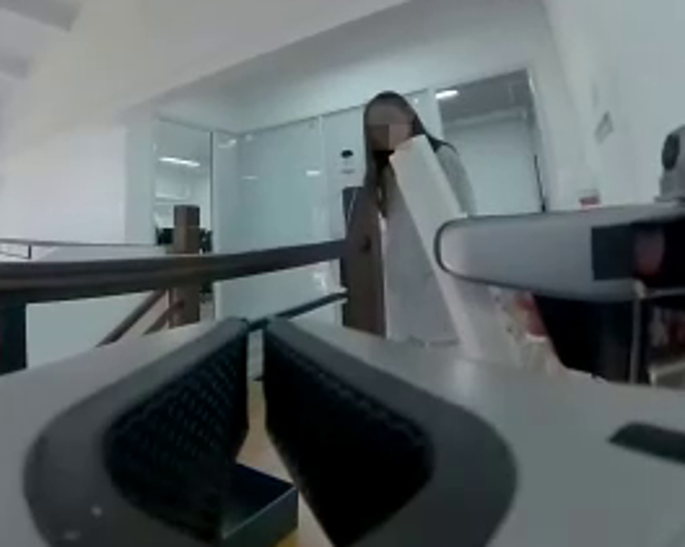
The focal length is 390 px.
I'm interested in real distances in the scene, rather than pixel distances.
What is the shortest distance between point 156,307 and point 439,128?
3.019 meters

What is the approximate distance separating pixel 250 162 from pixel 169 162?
1070 millimetres

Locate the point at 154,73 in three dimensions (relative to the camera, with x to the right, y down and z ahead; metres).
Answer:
(-1.475, -1.535, 2.579)

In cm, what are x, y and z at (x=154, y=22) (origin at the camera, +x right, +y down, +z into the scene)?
(-154.2, -205.7, 254.9)

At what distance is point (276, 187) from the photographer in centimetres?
467.7

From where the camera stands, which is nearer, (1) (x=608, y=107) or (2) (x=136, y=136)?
(1) (x=608, y=107)

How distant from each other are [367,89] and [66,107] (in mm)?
3385

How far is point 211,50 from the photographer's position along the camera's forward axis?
2286 mm

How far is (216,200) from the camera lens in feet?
15.270

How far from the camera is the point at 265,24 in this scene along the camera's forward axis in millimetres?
2071

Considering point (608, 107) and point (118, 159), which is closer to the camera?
point (608, 107)

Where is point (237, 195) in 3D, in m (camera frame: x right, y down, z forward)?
(-1.338, -0.966, 4.910)

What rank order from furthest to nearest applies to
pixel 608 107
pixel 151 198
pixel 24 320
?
pixel 151 198 → pixel 608 107 → pixel 24 320

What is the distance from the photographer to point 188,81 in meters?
2.420

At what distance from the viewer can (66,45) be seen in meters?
3.264

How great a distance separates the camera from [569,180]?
10.065ft

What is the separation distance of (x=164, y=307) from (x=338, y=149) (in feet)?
8.419

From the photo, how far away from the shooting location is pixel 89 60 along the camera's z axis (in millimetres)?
3028

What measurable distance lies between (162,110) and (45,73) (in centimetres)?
179.2

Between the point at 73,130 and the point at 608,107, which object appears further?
the point at 73,130

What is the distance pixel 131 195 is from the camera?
3.400 meters

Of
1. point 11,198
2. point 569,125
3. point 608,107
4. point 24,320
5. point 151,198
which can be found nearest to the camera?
point 24,320

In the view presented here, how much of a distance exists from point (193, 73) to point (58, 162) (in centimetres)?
274.1
